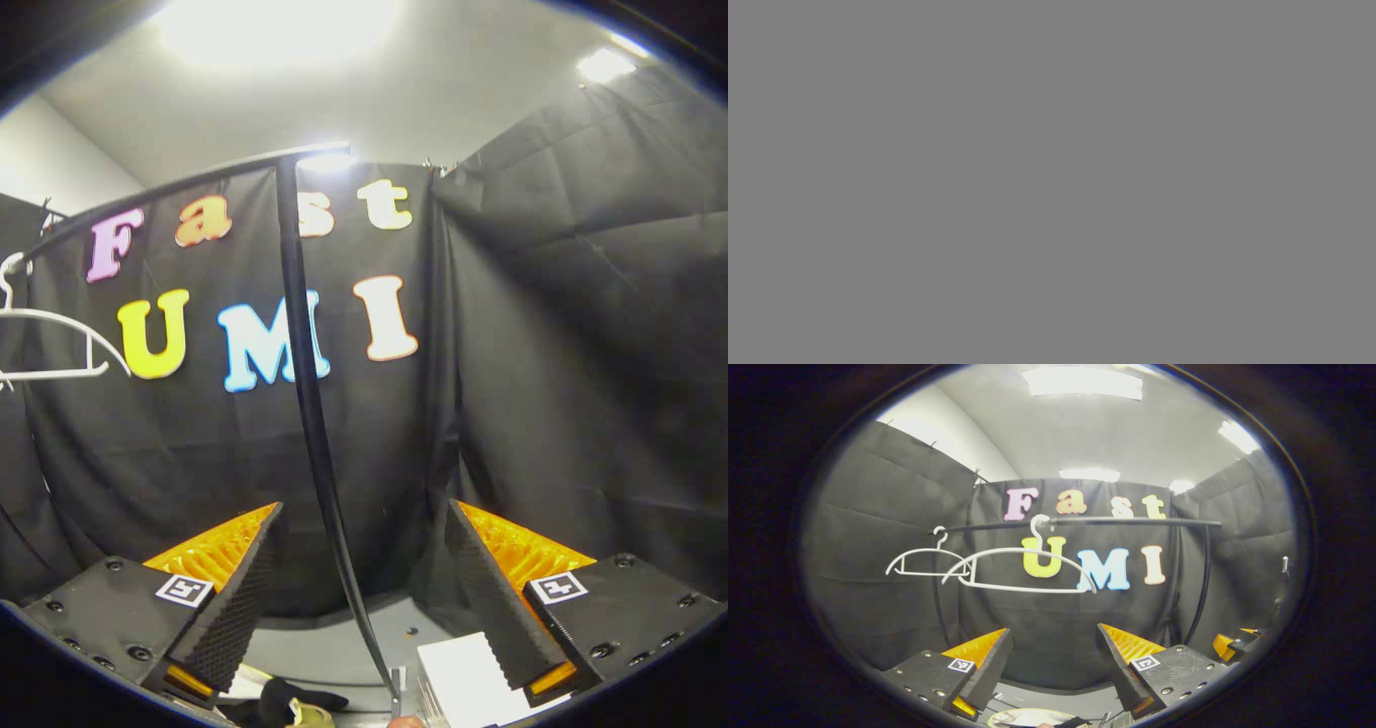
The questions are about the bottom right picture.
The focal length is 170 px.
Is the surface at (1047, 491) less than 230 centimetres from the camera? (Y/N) Y
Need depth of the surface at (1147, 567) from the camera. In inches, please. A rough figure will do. 41 inches
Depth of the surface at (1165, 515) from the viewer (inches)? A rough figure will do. 44 inches
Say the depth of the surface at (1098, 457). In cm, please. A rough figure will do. 256 centimetres
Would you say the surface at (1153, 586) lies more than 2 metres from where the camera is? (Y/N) N
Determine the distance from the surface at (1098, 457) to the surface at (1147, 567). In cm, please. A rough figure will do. 263 centimetres
